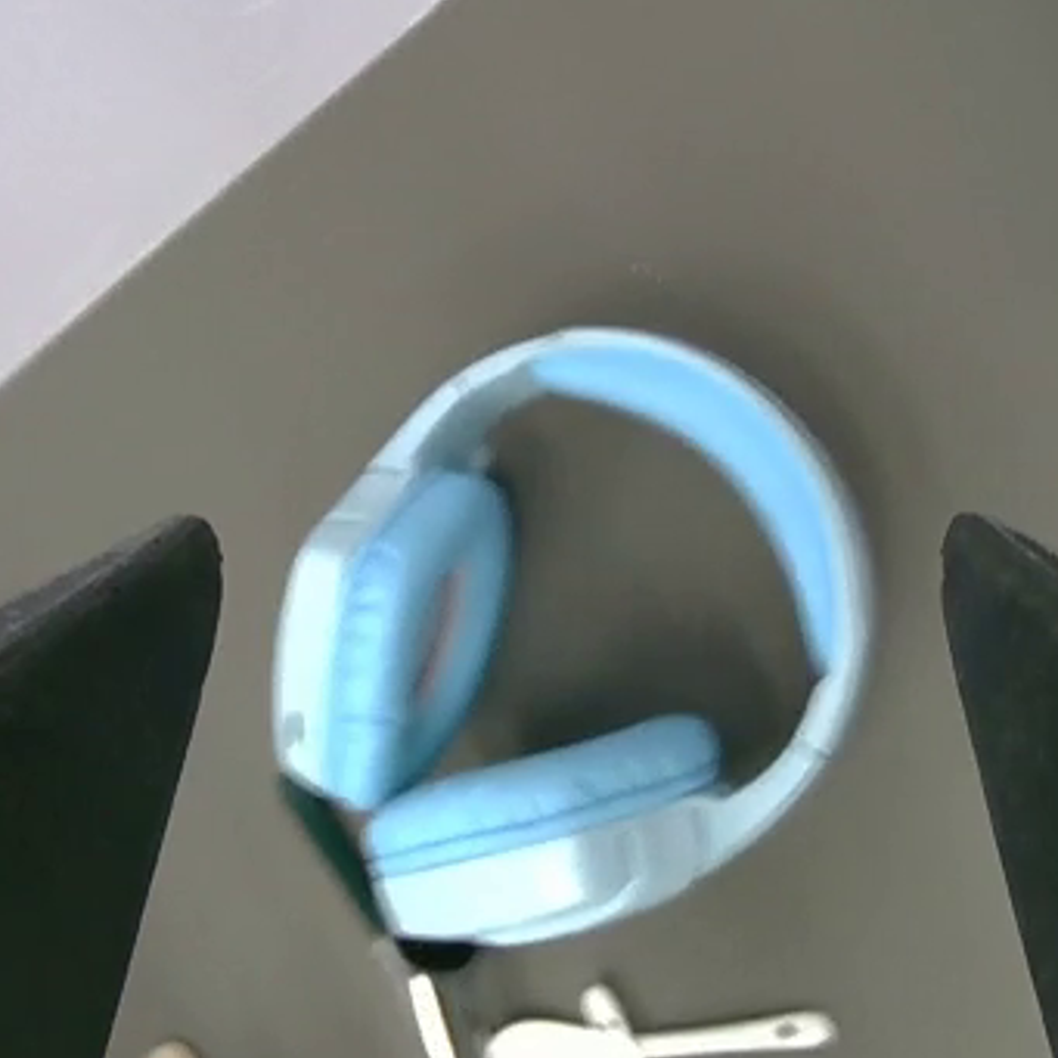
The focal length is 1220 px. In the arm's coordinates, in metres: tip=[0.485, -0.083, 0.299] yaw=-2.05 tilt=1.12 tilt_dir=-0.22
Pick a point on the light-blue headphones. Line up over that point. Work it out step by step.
Light-blue headphones: pixel (541, 845)
Going straight down, the gripper lands at: (984, 575)
Offset right in the image ≈ -0.112 m
Offset up in the image ≈ -0.079 m
Image right, in the arm's axes = (cos(yaw), sin(yaw)) = (cos(-2.05), sin(-2.05)) = (-0.461, -0.887)
Image up, in the arm's axes = (-sin(yaw), cos(yaw)) = (0.887, -0.461)
Move = offset right · image right + offset up · image up = -0.112 · (-0.461, -0.887) + (-0.079) · (0.887, -0.461) = (-0.018, 0.136) m
New position = tip + move = (0.485, -0.083) + (-0.018, 0.136) = (0.467, 0.053) m
Distance to move = √((-0.018)² + 0.136²) = 0.137 m
Lined up already (within 0.02 m)? 0.137 ≥ 0.02, so no
